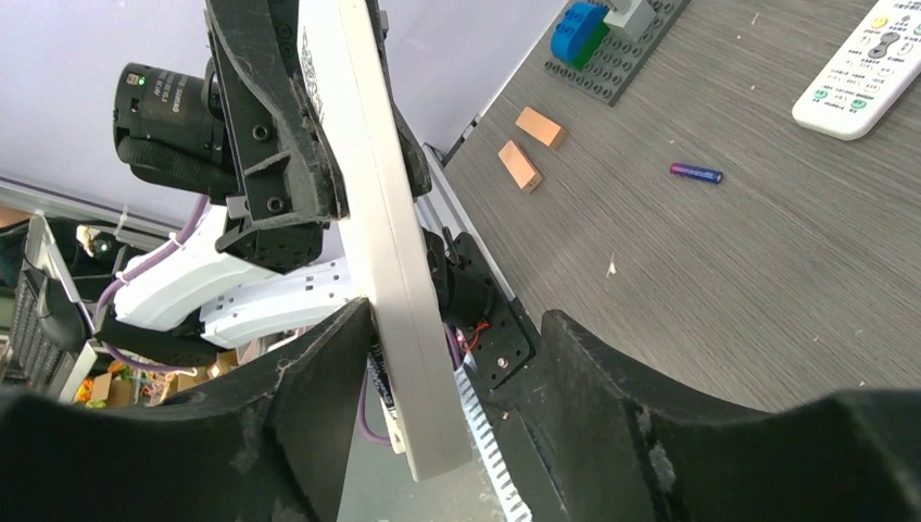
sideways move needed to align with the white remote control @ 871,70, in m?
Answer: With respect to the gripper tips, the lateral displacement of the white remote control @ 871,70 is 0.272 m right.
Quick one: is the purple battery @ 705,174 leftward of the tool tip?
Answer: no
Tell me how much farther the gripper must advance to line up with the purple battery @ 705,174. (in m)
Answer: Depth-wise, along the approach, the purple battery @ 705,174 lies in front of the fingers by 0.220 m.
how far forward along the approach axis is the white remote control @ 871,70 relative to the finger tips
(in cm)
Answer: Counting only the direction the gripper points, the white remote control @ 871,70 is ahead of the jaw tips by 21.2 cm.
